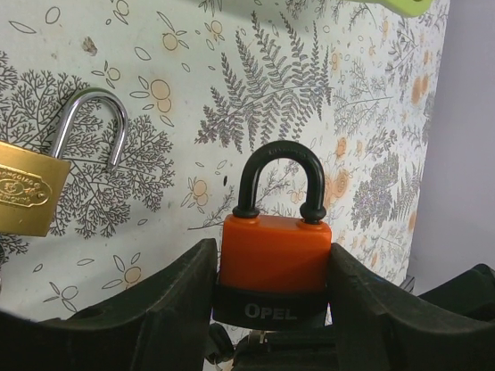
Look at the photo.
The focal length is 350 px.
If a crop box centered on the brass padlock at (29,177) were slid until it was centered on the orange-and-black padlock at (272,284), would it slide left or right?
Right.
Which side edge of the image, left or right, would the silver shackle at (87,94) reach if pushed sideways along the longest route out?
Right.
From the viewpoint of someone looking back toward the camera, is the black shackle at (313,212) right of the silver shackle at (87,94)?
No.
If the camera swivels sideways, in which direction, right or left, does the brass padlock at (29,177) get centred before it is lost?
Left.
